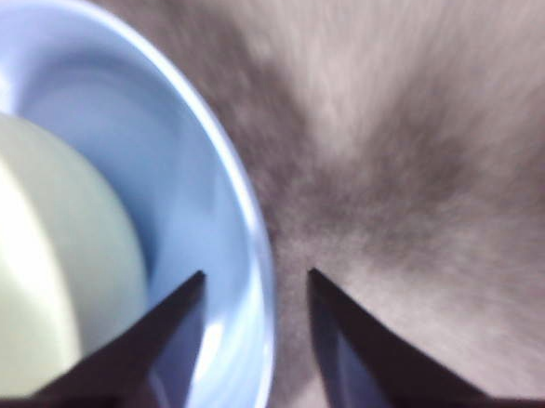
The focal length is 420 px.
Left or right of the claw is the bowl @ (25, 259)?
Left
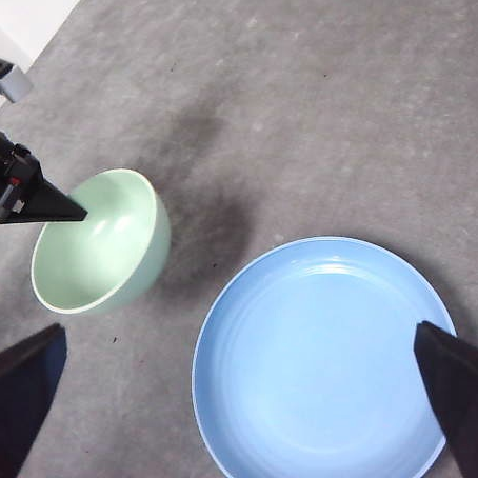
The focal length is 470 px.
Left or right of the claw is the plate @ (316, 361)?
Right
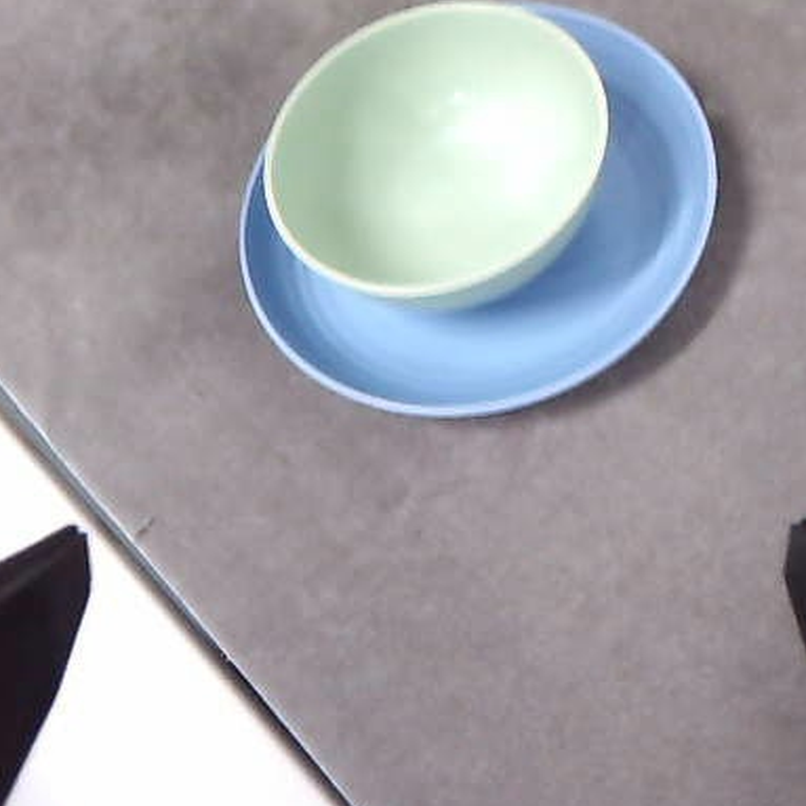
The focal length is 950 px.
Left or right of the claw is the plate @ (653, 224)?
Right
